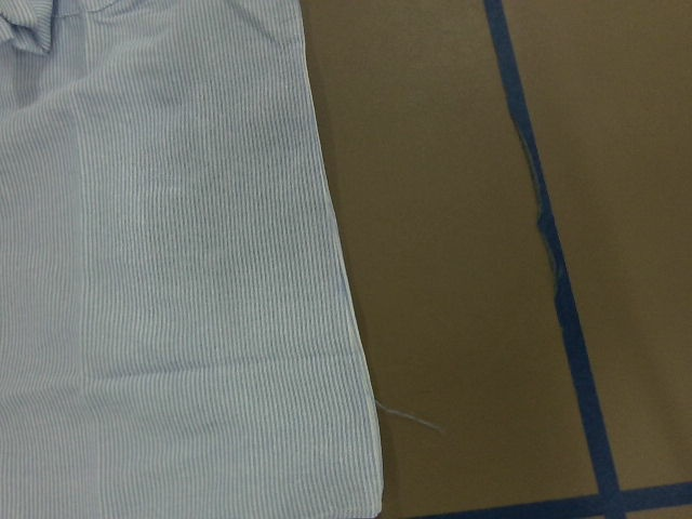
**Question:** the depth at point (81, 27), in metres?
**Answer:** 0.325

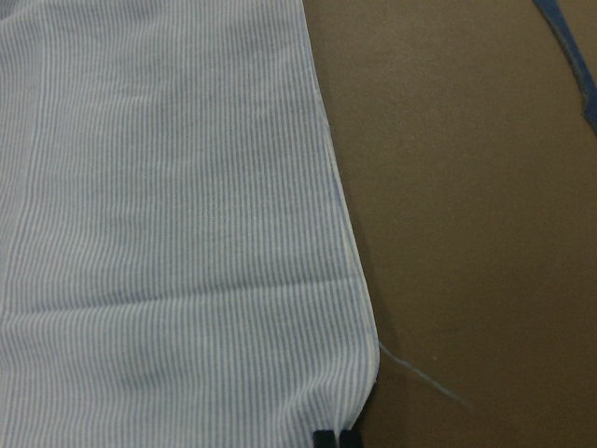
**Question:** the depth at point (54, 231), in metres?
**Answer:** 0.207

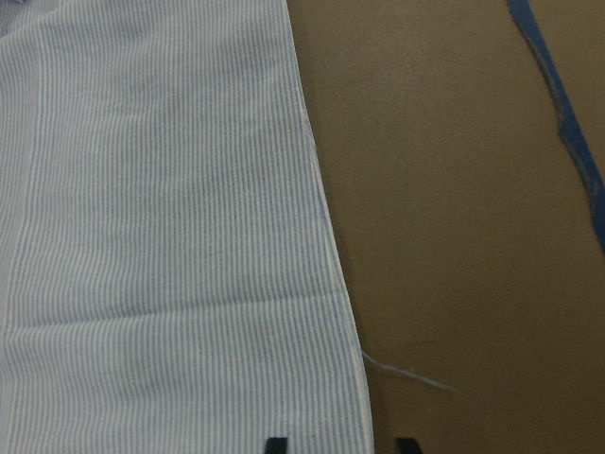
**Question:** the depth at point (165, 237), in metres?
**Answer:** 0.208

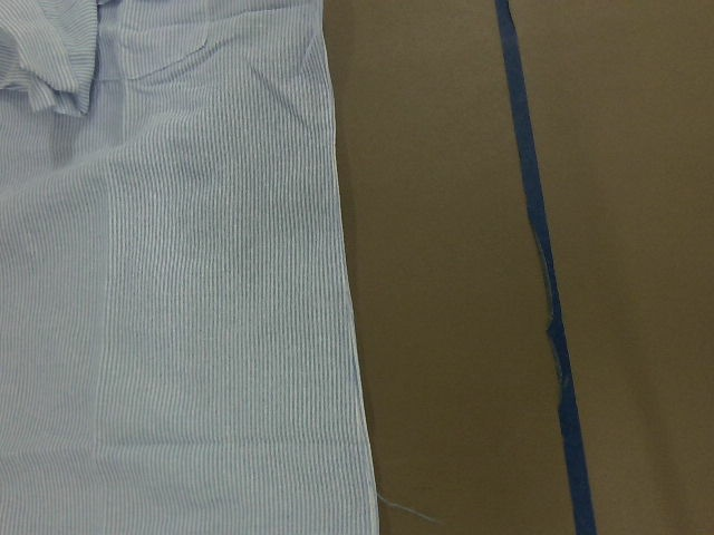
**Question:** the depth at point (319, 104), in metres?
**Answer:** 0.323

